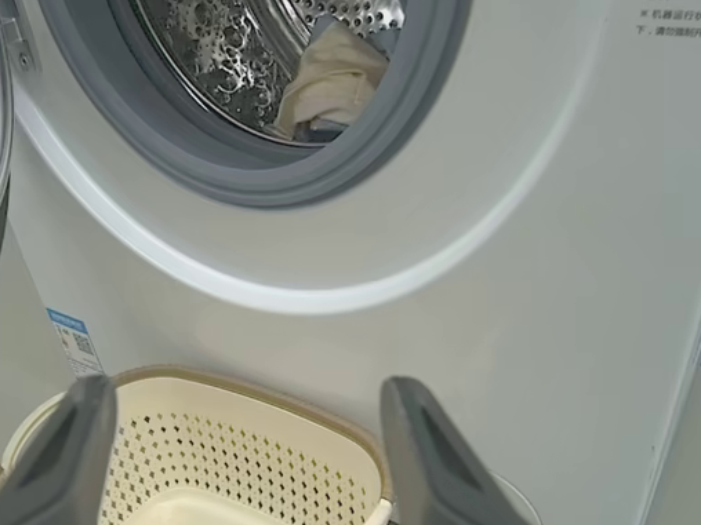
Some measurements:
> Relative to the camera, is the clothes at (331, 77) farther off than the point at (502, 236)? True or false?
True.
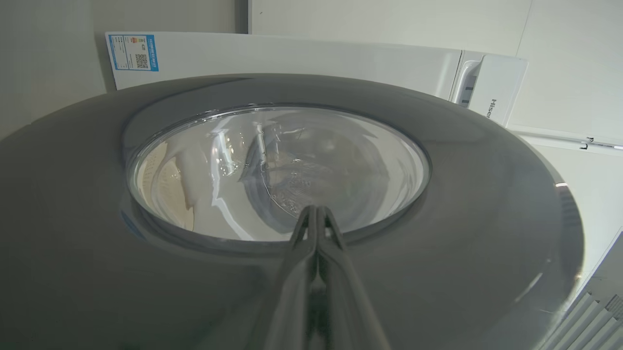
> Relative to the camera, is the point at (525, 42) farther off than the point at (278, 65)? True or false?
True.
